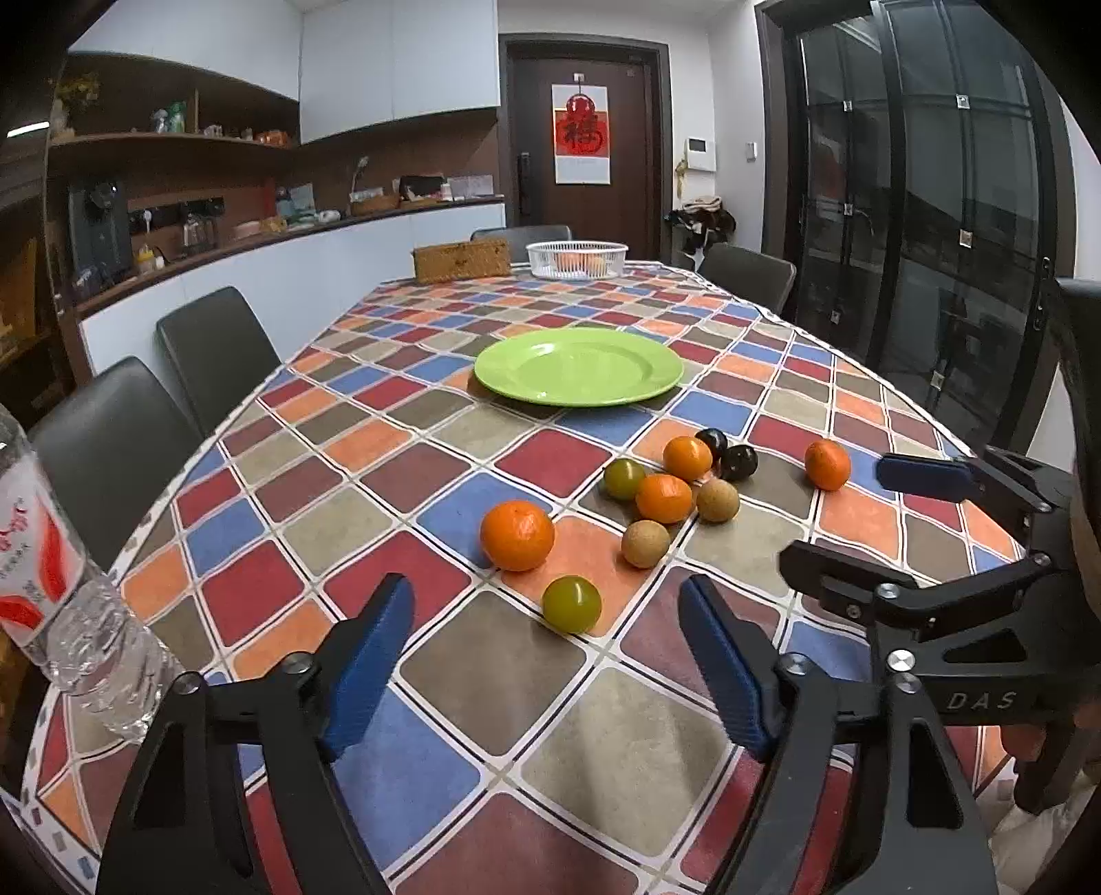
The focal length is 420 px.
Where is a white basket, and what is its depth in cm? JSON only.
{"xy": [576, 259], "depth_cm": 89.0}
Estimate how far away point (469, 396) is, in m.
0.416
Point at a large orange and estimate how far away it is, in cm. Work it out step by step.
Location: (517, 535)
Edges: (479, 537), (555, 537)
Size in pixels = 555 - 479 = 76 px
Actual size ~ 4.0 cm
Depth = focal length * actual size / size in pixels = 420 * 4.0 / 76 = 22.1 cm
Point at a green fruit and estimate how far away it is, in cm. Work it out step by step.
Location: (572, 604)
Edges: (540, 605), (603, 605)
Size in pixels = 603 - 540 = 63 px
Actual size ~ 3.0 cm
Depth = focal length * actual size / size in pixels = 420 * 3.0 / 63 = 20.0 cm
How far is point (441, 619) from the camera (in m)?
0.205
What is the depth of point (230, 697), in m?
0.059
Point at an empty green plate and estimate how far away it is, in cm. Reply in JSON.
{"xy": [579, 365], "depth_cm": 45.9}
